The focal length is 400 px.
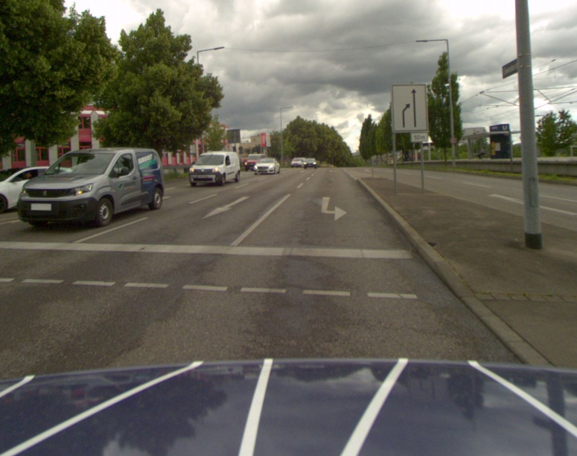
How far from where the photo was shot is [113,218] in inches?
354

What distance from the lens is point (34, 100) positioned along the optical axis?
1386 cm

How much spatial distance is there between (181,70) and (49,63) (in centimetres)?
1345

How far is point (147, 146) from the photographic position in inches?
1033

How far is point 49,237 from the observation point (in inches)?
325

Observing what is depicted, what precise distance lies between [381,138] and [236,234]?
5852 centimetres

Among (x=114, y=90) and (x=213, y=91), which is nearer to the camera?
(x=114, y=90)

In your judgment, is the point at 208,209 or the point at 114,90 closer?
the point at 208,209

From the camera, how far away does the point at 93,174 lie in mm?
10247

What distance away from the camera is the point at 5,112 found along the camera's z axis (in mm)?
14575

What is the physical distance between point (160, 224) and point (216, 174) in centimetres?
1017

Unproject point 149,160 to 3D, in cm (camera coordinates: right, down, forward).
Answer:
(-394, -189, 1082)

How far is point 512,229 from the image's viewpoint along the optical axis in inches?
314

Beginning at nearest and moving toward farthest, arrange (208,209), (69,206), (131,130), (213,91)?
(69,206) < (208,209) < (131,130) < (213,91)

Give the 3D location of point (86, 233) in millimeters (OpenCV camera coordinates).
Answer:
(-4576, 97, 8861)

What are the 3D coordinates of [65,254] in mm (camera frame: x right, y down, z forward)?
(-3918, 446, 6921)

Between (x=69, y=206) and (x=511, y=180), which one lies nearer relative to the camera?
(x=69, y=206)

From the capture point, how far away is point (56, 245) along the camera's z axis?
7.51m

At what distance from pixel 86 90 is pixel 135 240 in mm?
9813

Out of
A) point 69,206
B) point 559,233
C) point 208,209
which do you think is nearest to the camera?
point 69,206

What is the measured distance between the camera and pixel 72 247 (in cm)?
750

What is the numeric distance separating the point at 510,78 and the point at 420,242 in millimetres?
2923

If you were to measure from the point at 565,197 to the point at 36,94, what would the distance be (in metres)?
19.1
